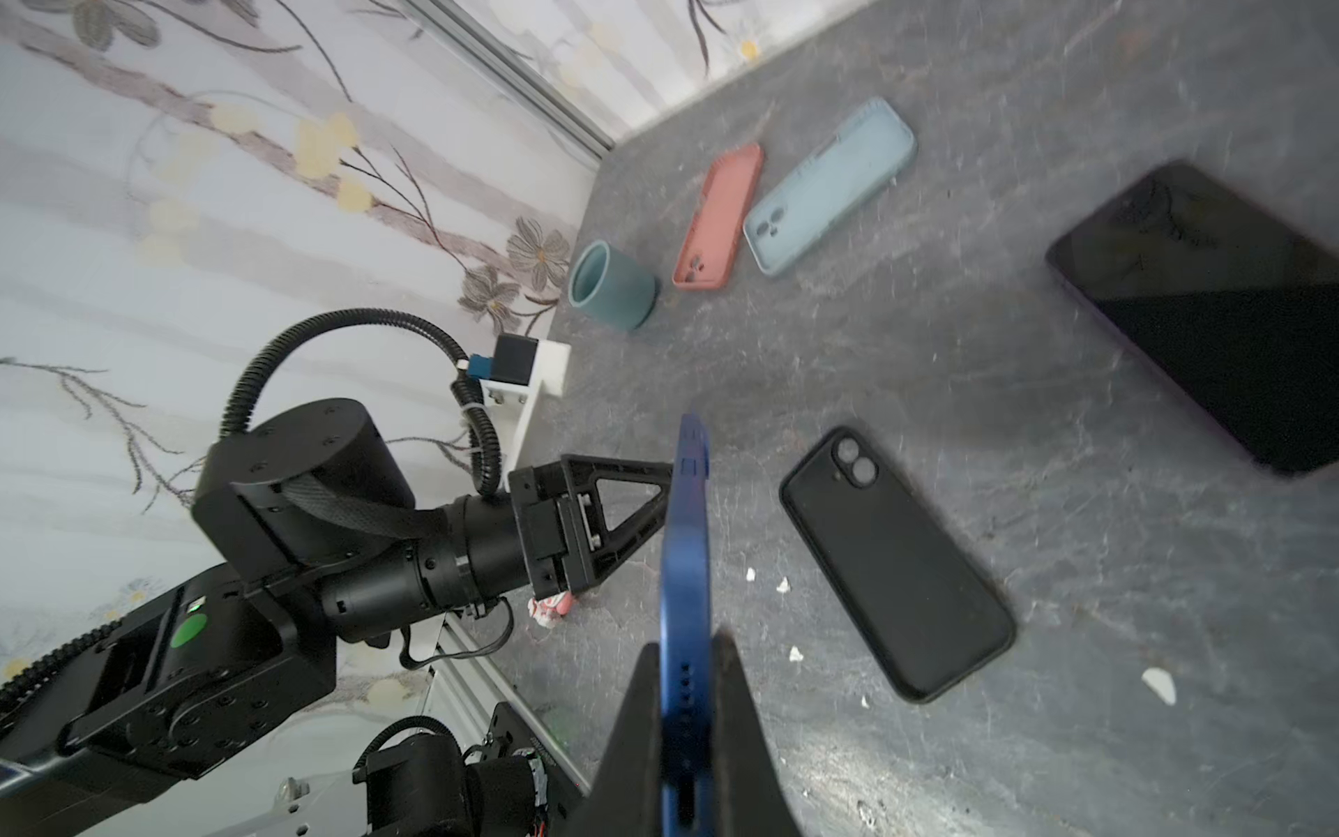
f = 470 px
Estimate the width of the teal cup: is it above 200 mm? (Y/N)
N

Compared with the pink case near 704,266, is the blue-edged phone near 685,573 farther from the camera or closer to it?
Closer

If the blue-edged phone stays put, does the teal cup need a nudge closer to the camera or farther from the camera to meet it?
Closer

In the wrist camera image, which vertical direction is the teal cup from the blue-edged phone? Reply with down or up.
Up

